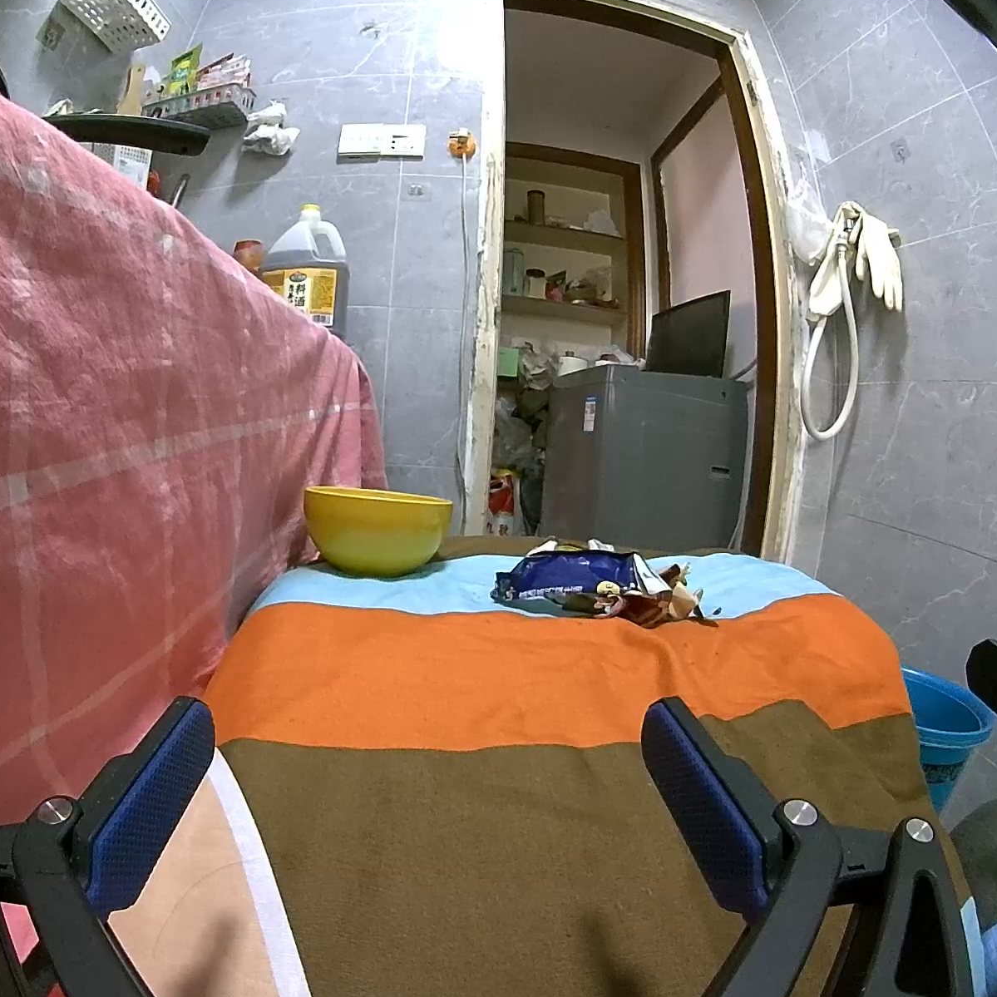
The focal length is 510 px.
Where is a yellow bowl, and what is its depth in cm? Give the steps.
Pixel: (367, 532)
Edge pixels: (307, 526), (441, 539)
Apparent size = √((441 − 307)² + (539 − 526)²) = 135 px
Real size ≈ 11.6 cm
Distance from the camera = focal length × real size ÷ apparent size = 510 × 11.6 ÷ 135 = 43.8 cm
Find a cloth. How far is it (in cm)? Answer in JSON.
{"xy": [43, 435], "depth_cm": 13.5}
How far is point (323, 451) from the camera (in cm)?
57.0
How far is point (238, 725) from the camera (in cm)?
21.9
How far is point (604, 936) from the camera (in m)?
0.115
